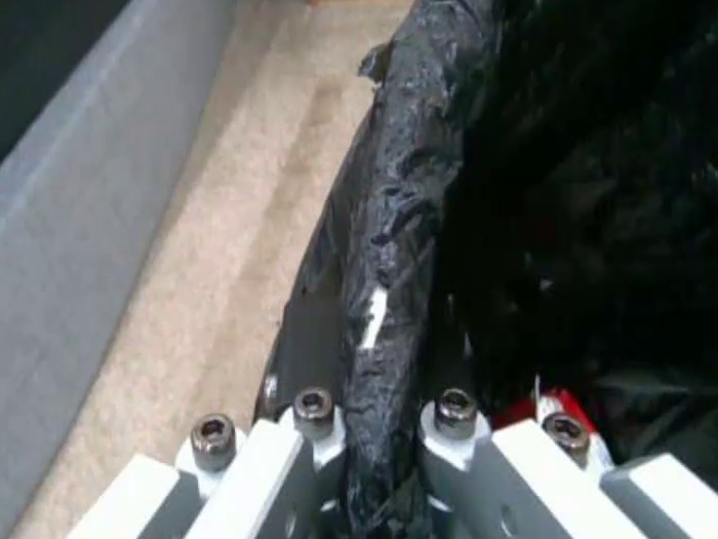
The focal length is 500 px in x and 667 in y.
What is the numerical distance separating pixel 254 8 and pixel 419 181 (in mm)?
935

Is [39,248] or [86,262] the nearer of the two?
[39,248]

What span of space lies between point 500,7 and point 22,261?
46.5cm

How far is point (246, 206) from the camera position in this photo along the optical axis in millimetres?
653

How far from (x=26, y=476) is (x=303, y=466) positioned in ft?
1.639

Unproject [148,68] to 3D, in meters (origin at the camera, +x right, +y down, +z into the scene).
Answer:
(-0.267, -0.191, 0.616)

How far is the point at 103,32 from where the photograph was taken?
55.5 centimetres

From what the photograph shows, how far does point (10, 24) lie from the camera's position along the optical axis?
42.8 cm

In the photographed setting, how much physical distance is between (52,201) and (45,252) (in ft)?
0.125

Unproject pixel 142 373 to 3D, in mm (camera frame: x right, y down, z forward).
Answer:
(-238, 85, 530)

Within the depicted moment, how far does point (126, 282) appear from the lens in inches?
22.67

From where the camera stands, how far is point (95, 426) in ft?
1.646

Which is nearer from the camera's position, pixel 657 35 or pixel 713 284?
pixel 657 35

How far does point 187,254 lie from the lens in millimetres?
620

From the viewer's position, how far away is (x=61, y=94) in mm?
498

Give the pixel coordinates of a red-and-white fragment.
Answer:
(558, 410)

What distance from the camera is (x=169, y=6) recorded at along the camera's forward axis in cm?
66.7

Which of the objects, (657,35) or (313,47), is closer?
(657,35)
